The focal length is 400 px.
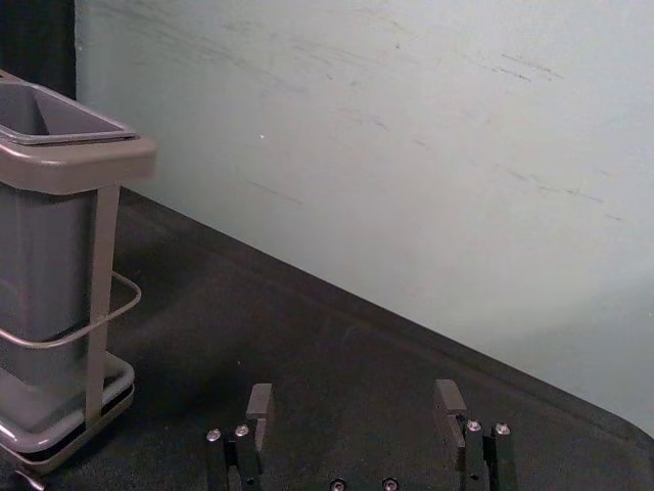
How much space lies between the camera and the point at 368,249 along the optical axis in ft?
2.425

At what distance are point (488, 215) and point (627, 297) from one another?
24.8cm

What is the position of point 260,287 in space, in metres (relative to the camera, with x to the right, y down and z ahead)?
(-0.064, 0.040, 0.390)

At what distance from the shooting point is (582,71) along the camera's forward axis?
545mm

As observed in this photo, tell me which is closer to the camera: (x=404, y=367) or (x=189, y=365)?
(x=189, y=365)

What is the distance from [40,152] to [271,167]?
62.6 centimetres

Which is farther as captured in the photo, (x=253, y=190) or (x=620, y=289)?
(x=253, y=190)

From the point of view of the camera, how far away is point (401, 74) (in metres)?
0.619

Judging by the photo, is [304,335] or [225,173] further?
[225,173]

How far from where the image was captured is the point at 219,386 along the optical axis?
0.921 feet

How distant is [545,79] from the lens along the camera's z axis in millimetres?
562

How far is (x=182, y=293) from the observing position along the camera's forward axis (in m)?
0.352

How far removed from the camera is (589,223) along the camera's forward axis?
0.607 m

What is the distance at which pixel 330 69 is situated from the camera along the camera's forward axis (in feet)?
2.132

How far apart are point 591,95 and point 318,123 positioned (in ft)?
1.323

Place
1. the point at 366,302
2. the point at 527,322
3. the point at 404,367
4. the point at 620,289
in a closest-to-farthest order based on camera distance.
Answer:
the point at 404,367 < the point at 366,302 < the point at 620,289 < the point at 527,322

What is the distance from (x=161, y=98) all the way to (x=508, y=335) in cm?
77.5

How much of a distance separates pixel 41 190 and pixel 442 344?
0.356 m

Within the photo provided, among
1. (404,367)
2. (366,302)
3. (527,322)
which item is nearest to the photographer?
(404,367)

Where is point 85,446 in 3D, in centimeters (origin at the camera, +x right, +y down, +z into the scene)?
(-13.3, 11.0, 21.9)

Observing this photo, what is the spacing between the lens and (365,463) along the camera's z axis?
26.5cm

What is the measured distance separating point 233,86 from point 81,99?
14.00 inches

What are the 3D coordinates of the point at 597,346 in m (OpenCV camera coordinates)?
(0.454, 0.167, 0.668)
